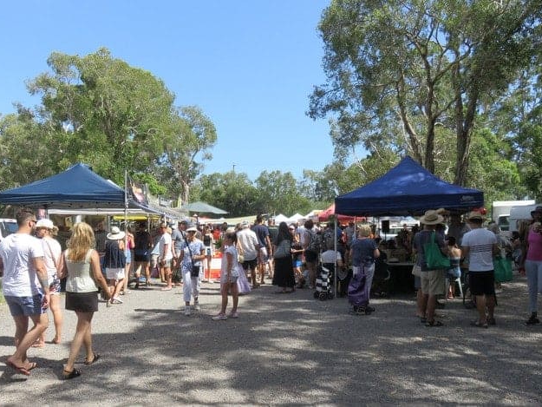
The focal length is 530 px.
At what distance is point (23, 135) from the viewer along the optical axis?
41.7 m

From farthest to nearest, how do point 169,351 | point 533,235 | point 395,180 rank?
point 395,180 > point 533,235 > point 169,351

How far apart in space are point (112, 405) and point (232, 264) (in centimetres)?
386

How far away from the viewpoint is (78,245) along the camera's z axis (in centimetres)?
528

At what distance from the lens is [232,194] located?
79.2 metres

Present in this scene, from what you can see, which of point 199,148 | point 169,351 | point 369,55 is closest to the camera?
point 169,351

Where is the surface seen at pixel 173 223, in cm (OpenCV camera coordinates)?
(-450, 92, 2443)

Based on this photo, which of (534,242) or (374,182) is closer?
(534,242)

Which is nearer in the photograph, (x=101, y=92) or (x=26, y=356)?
(x=26, y=356)

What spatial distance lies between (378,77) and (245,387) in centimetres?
1555

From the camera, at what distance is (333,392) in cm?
477

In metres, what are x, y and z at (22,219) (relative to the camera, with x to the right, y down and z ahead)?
(-2.49, 0.16, 5.34)

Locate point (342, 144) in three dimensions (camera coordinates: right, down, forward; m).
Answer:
(3.34, -2.77, 24.99)

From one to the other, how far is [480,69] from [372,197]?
5.82 meters

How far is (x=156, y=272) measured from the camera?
15976 mm

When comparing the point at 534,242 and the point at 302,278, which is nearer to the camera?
the point at 534,242

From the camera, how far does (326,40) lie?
62.1ft

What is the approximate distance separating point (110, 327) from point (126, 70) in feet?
87.4

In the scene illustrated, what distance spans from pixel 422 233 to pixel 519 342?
2.11m

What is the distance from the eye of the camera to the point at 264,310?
370 inches

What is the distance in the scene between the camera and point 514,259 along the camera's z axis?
592 inches

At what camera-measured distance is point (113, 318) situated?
8511mm

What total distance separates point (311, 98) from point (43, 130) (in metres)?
25.4
